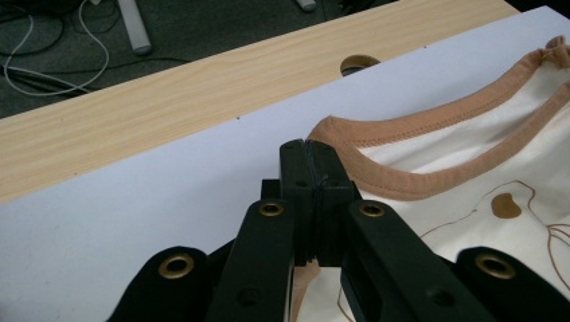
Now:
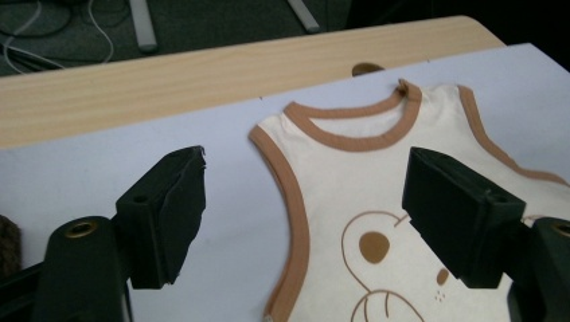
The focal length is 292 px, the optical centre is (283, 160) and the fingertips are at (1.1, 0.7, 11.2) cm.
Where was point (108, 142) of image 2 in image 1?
[78, 192]
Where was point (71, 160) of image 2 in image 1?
[42, 217]
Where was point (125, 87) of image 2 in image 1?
[99, 122]
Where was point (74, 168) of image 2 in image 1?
[45, 226]
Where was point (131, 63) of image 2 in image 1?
[103, 92]
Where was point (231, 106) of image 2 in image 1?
[206, 133]
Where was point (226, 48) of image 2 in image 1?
[202, 60]
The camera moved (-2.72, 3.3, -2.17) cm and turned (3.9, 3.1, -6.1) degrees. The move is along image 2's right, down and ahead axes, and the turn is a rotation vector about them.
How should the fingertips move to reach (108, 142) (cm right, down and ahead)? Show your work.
Match in image 1: (78, 192)
Lens distortion: small
With the camera's turn undone = (78, 192) rotated by (-3.9, -3.1, 6.1) degrees = (48, 190)
Disparity in x = 48 - 108 = -60 px
Pixels from centre = 48 - 283 = -235 px
Depth = (focal length · move right - pixels from centre · move ahead) / disparity = (292 · (-2.72) - (-235) · (-2.17)) / (-60) = (-794.24 - 509.95) / (-60) = -1304.19 / (-60) = 21.7 cm
Right of the camera ≈ -13.2 cm
Down from the camera ≈ -1.3 cm
From the fingertips = (right, down, depth) - fingertips = (-13.2, -1.3, 21.7) - (1.1, 0.7, 11.2) = (-14.3, -2.0, 10.5) cm
Between the fingers? no
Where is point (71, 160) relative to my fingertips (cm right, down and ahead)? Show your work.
Match in image 1: (42, 217)
Lens distortion: small
With the camera's turn undone = (42, 217) rotated by (-3.9, -3.1, 6.1) degrees = (5, 213)
Disparity in x = 5 - 71 = -66 px
Pixels from centre = 5 - 283 = -278 px
Depth = (focal length · move right - pixels from centre · move ahead) / disparity = (292 · (-2.72) - (-278) · (-2.17)) / (-66) = (-794.24 - 603.26) / (-66) = -1397.5 / (-66) = 21.2 cm
Right of the camera = (x - centre x) · depth / focal length = (71 - 283) · 21.2 / 292 = -15.4 cm
Down from the camera = (y - centre y) · depth / focal length = (160 - 160) · 21.2 / 292 = 0.0 cm
From the fingertips = (right, down, depth) - fingertips = (-15.4, 0.0, 21.2) - (1.1, 0.7, 11.2) = (-16.5, -0.7, 10.0) cm
Between the fingers? no
